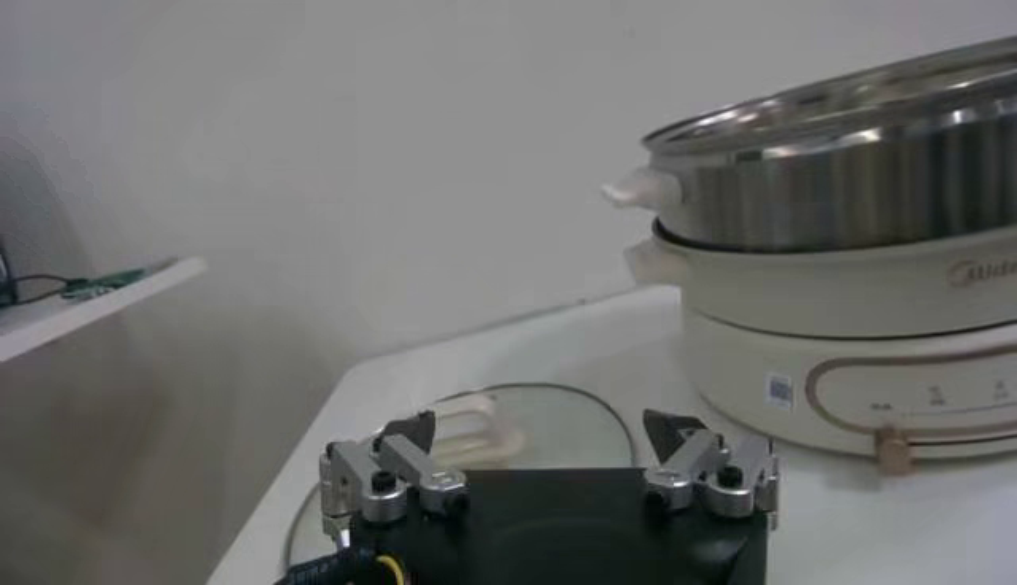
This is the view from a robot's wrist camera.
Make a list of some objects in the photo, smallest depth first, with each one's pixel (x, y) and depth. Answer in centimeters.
stainless steel steamer pot: [925, 148]; 25.3 cm
white electric cooker: [842, 251]; 28.2 cm
white wall shelf: [24, 328]; 41.3 cm

